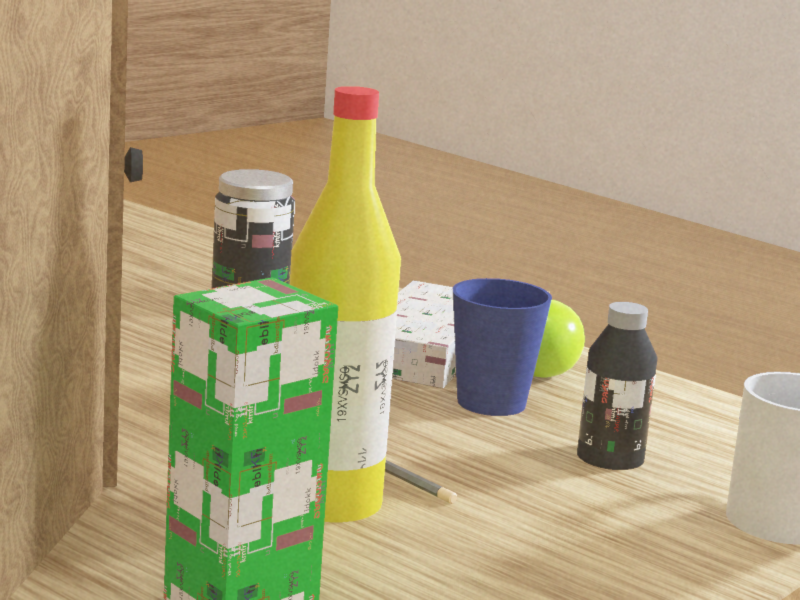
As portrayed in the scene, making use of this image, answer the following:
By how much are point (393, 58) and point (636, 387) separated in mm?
4027

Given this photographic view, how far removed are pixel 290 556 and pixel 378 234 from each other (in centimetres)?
23.8

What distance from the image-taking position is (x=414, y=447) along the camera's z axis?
1.307 m

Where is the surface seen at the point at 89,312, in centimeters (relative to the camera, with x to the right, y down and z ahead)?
(-20.9, 0.8, 111.1)

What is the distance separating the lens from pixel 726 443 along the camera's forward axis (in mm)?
1363

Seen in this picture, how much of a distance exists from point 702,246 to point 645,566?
126.28 inches

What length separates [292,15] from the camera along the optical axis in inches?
207.24

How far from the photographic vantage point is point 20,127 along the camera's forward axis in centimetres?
95.3

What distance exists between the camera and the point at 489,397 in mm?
1377

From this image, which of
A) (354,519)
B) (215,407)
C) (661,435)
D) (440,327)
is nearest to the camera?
(215,407)

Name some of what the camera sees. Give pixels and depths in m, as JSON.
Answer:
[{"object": "bottle", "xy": [365, 292], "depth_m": 1.117}, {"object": "mug", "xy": [767, 459], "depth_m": 1.177}]

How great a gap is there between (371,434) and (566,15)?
3.686 m

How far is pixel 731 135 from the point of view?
172.24 inches

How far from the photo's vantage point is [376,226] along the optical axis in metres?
1.121

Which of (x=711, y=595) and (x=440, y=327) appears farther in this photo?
(x=440, y=327)

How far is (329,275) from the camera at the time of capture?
1.112m

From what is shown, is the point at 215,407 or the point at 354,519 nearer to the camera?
the point at 215,407

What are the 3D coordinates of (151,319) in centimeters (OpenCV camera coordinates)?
(-23.4, 1.8, 155.5)
